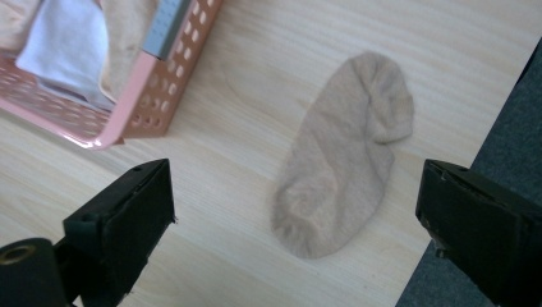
How far from the white cloth at 64,51 is the beige sock at 327,195, in m? Just the number.
=> 0.241
Give me a length estimate for the beige sock at 327,195. Measure in m. Just the number.
=> 0.176
Do you know how wide the beige sock at 327,195 is, in m? Just the number.
=> 0.078
